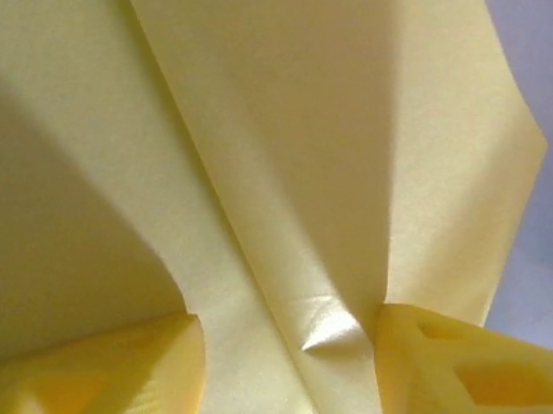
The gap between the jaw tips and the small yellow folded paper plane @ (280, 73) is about 4 cm.
